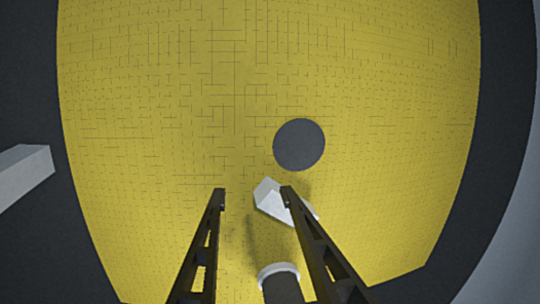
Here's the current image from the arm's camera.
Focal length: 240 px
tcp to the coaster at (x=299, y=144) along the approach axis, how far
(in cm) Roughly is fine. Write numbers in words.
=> Twenty-one centimetres
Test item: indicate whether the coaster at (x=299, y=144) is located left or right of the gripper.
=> Right
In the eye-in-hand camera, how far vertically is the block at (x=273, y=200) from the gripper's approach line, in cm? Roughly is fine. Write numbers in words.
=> Twelve centimetres down
